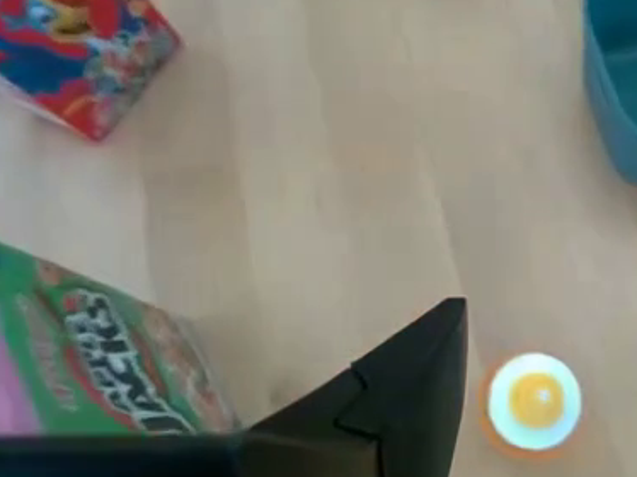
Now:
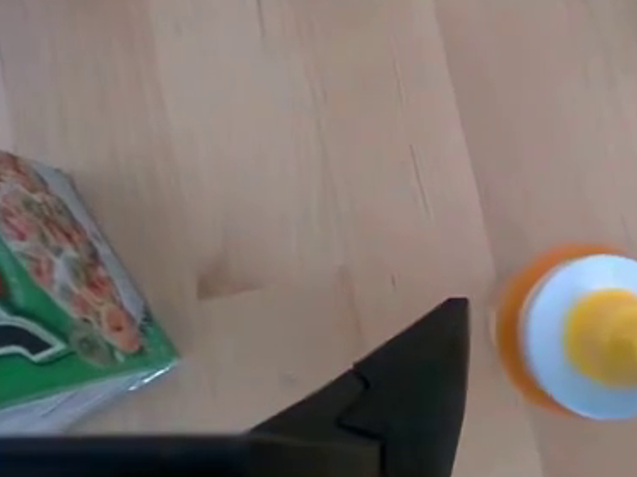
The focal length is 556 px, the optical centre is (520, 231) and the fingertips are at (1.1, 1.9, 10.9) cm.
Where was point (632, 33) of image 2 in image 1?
[577, 201]
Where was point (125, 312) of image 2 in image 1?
[223, 415]
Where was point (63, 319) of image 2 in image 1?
[193, 416]
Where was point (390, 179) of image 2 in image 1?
[407, 311]
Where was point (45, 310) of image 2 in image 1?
[184, 409]
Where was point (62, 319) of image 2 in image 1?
[192, 416]
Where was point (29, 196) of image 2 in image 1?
[172, 337]
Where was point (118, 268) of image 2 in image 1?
[217, 386]
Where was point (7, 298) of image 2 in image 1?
[168, 400]
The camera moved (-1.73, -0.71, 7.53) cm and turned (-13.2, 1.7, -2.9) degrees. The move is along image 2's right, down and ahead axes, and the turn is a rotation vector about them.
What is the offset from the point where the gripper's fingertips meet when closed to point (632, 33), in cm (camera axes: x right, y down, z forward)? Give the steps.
In image 1: (577, 201)
Lens distortion: small
Without the rotation = (577, 201) rotated by (13.2, -1.7, 2.9) degrees = (567, 72)
Parallax in x = 567 - 632 = -65 px
Pixels from centre = 567 - 520 = 47 px
Depth = (focal length * move right - pixels from centre * move ahead) / parallax = (556 * (-1.73) - 47 * 7.53) / (-65) = (-961.88 - 353.91) / (-65) = -1315.79 / (-65) = 20.2 cm
Right of the camera = (x - centre x) * depth / focal length = (632 - 520) * 20.2 / 556 = 4.1 cm
Down from the camera = (y - centre y) * depth / focal length = (33 - 231) * 20.2 / 556 = -7.2 cm
From the fingertips = (right, down, depth) - fingertips = (4.1, -7.2, 20.2) - (1.1, 1.9, 10.9) = (3.0, -9.1, 9.3) cm
Between the fingers? no
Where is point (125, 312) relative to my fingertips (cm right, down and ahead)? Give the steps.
In image 1: (223, 415)
Lens distortion: small
Without the rotation = (223, 415) rotated by (13.2, -1.7, 2.9) degrees = (210, 268)
Parallax in x = 210 - 125 = 85 px
Pixels from centre = 210 - 520 = -310 px
Depth = (focal length * move right - pixels from centre * move ahead) / parallax = (556 * (-1.73) - (-310) * 7.53) / 85 = (-961.88 - (-2334.3)) / 85 = 1372.42 / 85 = 16.1 cm
Right of the camera ~ -11.6 cm
Down from the camera ~ 2.4 cm
From the fingertips = (right, down, depth) - fingertips = (-11.6, 2.4, 16.1) - (1.1, 1.9, 10.9) = (-12.7, 0.5, 5.2) cm
Between the fingers? no
